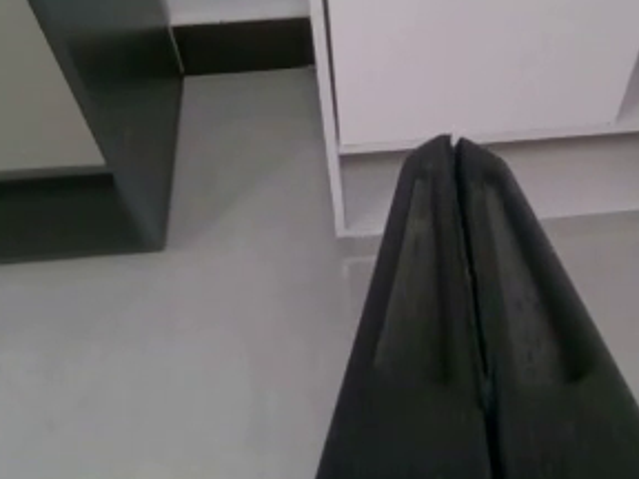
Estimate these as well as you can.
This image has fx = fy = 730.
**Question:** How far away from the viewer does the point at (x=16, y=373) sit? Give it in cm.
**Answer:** about 63 cm

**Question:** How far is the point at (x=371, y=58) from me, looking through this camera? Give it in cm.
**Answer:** about 50 cm

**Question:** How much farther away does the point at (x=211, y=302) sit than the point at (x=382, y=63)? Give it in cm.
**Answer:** about 14 cm

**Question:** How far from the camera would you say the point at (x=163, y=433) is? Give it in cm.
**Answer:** about 59 cm

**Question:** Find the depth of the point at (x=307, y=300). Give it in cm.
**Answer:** about 64 cm

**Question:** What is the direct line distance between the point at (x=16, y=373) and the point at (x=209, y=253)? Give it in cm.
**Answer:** about 18 cm

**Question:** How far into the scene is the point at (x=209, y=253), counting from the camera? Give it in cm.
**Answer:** about 67 cm

